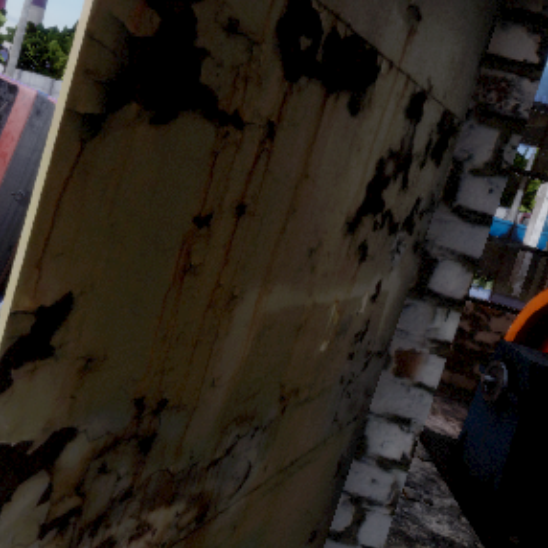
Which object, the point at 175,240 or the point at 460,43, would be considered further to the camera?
the point at 460,43

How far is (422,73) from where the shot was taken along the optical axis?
253 centimetres

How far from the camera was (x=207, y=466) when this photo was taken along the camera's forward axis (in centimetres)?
202

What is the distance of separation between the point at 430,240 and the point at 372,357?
70cm

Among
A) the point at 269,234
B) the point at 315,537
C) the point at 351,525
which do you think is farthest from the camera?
the point at 351,525

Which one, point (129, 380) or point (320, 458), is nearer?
point (129, 380)

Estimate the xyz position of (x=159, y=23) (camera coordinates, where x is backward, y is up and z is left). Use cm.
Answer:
(-107, 47, 21)

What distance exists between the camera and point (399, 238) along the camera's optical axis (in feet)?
10.0

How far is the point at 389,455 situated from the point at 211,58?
297 centimetres

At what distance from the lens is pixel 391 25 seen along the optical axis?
6.80 feet

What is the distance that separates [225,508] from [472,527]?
4.81 m

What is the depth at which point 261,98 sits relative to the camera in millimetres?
1499

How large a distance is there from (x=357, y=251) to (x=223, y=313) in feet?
3.22

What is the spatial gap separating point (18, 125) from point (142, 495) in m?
7.16

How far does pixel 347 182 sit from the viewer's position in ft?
7.29

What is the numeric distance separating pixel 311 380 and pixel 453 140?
152cm

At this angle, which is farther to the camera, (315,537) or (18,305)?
(315,537)

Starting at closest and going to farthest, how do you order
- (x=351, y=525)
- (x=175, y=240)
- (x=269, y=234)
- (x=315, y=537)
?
(x=175, y=240) → (x=269, y=234) → (x=315, y=537) → (x=351, y=525)

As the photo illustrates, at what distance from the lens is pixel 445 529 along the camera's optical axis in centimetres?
625

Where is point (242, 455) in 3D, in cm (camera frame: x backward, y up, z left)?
(-224, -60, 13)

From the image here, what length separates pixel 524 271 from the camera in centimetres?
2910

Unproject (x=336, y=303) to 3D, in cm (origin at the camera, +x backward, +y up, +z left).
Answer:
(-257, -10, -23)

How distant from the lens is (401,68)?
2.29m
